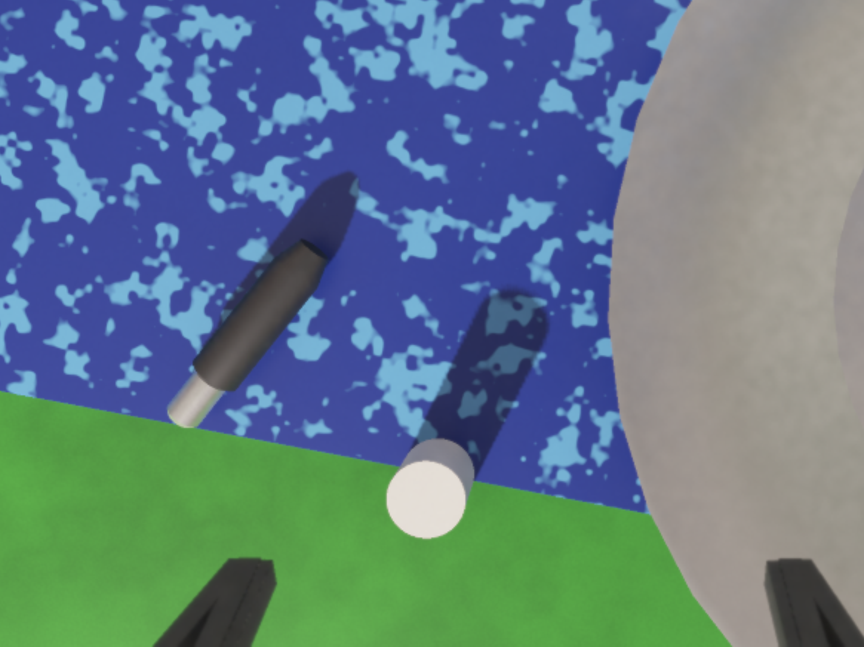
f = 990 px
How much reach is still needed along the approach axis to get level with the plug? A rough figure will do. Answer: About 9 centimetres
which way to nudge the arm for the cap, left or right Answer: Left
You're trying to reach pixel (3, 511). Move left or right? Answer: Left
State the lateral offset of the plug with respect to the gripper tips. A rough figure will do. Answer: Left: 7 centimetres
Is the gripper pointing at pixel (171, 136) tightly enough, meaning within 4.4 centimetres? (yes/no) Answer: No
